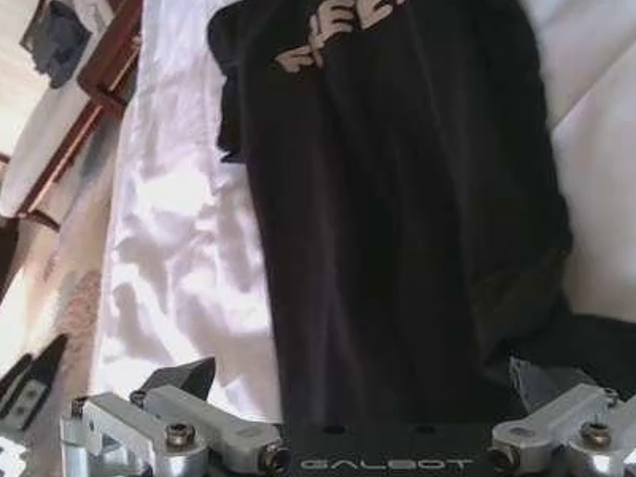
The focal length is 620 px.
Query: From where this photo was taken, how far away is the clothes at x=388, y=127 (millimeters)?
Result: The range from the camera to the clothes at x=388, y=127 is 451 millimeters.
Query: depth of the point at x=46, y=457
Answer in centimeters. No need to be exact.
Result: The camera sees the point at x=46, y=457 at a depth of 266 centimeters.
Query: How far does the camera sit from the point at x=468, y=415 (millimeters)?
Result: The estimated depth of the point at x=468, y=415 from the camera is 304 millimeters.
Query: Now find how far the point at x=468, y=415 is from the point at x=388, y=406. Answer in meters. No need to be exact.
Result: The point at x=388, y=406 and the point at x=468, y=415 are 0.04 meters apart.
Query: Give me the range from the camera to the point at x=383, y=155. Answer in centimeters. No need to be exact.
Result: In this image, the depth of the point at x=383, y=155 is roughly 44 centimeters.
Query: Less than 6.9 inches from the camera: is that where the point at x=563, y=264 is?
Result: no
